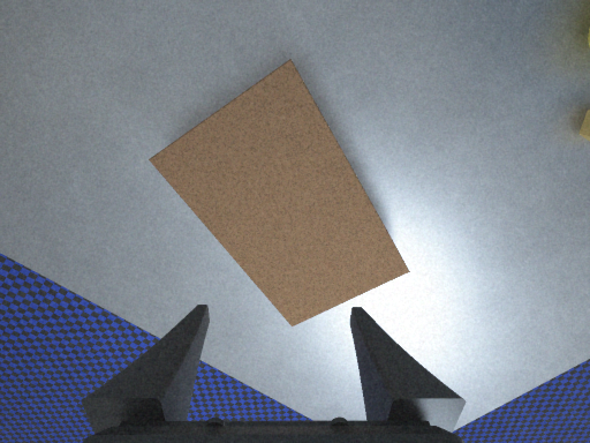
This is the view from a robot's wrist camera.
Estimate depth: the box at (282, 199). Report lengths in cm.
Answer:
23.9 cm
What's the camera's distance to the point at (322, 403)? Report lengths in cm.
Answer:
42.0 cm
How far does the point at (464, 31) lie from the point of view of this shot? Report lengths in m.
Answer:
0.225 m
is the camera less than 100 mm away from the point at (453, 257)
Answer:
no
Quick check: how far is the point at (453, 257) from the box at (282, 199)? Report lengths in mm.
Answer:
192 mm
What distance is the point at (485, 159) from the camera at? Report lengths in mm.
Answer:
268 mm
